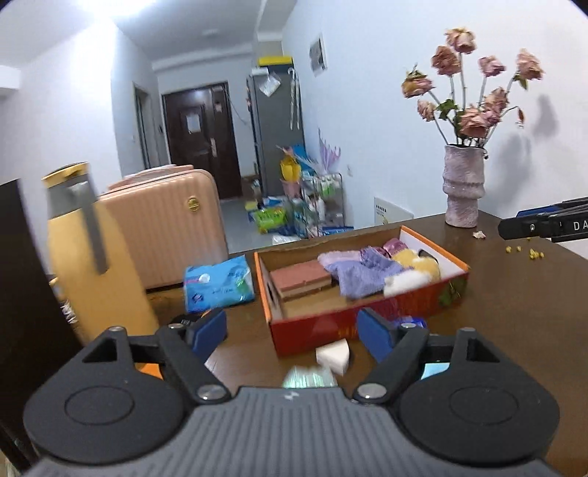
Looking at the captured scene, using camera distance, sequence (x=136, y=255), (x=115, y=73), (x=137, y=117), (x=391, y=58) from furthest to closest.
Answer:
(x=137, y=117) > (x=115, y=73) > (x=391, y=58) > (x=136, y=255)

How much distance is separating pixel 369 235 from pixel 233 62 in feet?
15.224

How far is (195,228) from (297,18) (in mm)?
2843

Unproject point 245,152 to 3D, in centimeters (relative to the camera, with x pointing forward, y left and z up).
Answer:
(448.2, 80.9, 159.5)

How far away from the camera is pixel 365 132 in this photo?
64.29 inches

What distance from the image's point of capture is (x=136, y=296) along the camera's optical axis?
1.245ft

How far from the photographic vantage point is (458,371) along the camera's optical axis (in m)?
0.062

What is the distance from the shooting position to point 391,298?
1.151 ft

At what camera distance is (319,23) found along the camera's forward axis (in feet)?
5.688

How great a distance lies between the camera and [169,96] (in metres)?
3.823

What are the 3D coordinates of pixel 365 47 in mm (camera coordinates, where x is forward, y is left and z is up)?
(1280, -431, 1177)

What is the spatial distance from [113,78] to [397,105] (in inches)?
103.61

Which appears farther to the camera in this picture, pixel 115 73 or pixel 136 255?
pixel 115 73

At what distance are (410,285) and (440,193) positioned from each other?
866 mm

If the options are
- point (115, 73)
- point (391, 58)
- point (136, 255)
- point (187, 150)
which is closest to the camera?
point (136, 255)

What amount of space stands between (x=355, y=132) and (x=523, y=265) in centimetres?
155.1

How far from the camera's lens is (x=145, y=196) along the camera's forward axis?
1.581 ft

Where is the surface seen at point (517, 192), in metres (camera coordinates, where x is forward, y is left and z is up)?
(0.647, -0.722, 0.167)

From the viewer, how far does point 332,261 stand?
0.517 m

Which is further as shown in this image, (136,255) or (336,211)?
(336,211)

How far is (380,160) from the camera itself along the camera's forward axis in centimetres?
153.9

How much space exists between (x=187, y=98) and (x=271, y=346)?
472.7cm

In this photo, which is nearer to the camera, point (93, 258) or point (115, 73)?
point (93, 258)
